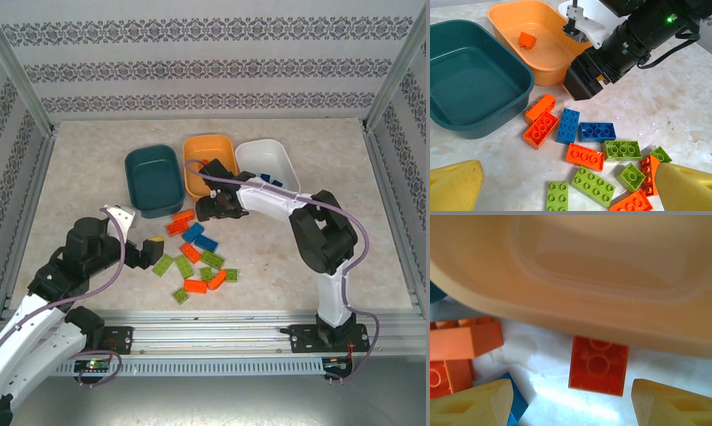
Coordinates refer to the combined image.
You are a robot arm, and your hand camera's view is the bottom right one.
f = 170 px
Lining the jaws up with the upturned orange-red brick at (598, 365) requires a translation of 0.6 inches right and 0.2 inches up.
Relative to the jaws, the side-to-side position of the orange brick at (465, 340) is 2.4 inches left.
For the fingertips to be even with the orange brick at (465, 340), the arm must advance 0.7 inches.
